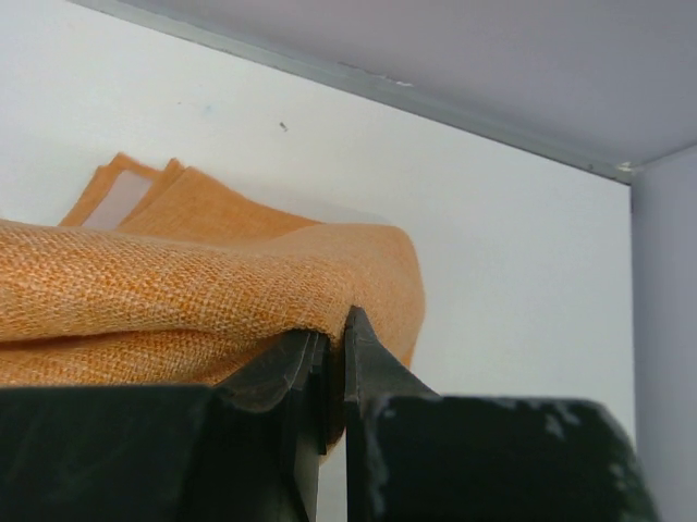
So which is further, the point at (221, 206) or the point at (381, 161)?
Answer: The point at (381, 161).
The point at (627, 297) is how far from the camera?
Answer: 654 mm.
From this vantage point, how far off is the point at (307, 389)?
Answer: 76 mm.
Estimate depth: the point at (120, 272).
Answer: 116 mm.
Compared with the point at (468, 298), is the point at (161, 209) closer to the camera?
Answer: Yes.
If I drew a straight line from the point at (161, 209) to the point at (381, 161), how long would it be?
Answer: 265 mm.
